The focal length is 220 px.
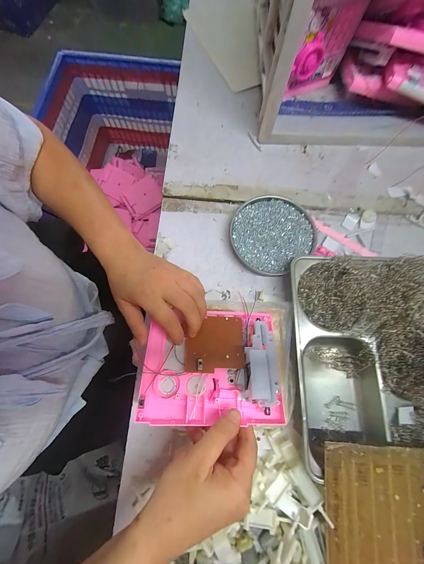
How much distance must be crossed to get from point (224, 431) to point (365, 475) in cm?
18.5

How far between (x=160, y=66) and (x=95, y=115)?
429mm

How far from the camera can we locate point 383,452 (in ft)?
0.835

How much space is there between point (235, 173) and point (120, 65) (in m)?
0.908

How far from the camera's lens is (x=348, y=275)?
0.311 metres

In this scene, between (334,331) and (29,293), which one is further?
(334,331)

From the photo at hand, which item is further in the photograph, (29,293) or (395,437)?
(395,437)

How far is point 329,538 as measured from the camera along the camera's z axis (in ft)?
0.813

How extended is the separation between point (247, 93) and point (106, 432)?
0.695 m

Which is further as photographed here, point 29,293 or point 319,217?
point 319,217

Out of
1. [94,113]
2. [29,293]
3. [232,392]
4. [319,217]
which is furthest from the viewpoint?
[94,113]

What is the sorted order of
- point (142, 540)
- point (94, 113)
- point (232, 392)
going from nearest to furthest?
point (142, 540) → point (232, 392) → point (94, 113)

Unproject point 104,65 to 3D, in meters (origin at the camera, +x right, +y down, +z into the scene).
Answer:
(-0.423, -0.856, 0.870)

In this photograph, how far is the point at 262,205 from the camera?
369mm

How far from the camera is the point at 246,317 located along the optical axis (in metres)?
0.303

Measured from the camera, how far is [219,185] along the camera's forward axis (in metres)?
0.394

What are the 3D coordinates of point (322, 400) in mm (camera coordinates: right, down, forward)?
(157, 168, 311)

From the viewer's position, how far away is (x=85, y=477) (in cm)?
71.0

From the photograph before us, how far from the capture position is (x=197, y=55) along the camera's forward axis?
478 millimetres

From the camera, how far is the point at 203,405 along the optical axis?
253mm

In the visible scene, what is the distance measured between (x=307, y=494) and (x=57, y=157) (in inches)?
21.05

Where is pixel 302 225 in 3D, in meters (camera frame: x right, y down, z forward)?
(0.147, -0.093, 0.358)

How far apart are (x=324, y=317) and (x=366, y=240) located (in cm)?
17.5
